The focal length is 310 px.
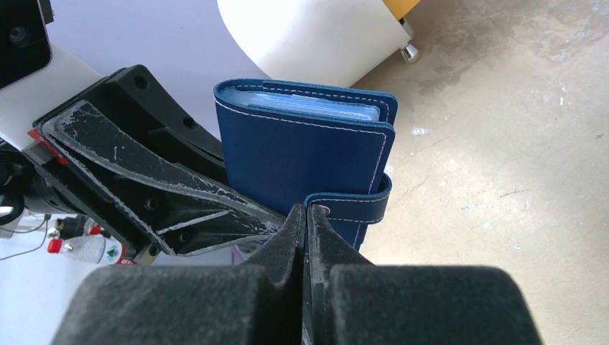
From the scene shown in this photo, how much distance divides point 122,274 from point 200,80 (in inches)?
28.02

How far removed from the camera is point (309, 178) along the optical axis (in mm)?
140

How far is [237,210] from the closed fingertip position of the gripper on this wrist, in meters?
0.04

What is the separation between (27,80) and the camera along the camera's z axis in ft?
0.48

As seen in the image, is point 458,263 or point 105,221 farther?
point 458,263

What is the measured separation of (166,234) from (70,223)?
164.9cm

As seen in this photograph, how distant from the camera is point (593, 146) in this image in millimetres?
309

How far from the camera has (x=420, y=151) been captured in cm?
43.1

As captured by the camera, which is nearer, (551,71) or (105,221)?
(105,221)

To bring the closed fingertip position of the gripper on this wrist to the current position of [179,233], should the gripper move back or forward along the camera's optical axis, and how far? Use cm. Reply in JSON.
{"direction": "forward", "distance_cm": 3.6}

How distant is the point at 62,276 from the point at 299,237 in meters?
3.09

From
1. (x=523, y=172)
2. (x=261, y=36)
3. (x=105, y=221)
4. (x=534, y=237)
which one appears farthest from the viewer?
(x=261, y=36)

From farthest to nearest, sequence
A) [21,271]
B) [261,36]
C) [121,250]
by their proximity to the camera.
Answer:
[21,271]
[121,250]
[261,36]

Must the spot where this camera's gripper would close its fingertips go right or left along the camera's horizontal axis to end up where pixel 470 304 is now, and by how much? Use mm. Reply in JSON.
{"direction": "right", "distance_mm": 18}

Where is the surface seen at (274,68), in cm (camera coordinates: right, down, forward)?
(-4.7, -14.2, 40.6)

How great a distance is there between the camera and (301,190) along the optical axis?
147mm

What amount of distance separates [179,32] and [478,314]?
683 mm

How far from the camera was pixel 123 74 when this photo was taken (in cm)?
16.2

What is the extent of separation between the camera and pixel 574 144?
0.32 meters

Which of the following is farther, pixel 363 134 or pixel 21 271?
pixel 21 271

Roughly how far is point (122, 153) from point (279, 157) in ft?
0.26

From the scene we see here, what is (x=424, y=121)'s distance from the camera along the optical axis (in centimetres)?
43.9

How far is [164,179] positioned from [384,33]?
1.117 ft

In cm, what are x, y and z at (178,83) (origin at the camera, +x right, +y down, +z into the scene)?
(-28.2, -20.2, 66.2)

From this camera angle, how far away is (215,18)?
1.945 ft

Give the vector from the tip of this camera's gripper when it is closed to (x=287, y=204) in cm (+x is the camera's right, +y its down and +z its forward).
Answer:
(-1.0, -0.2, 0.8)

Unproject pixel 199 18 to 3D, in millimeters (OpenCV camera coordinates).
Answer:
(-210, -300, 583)
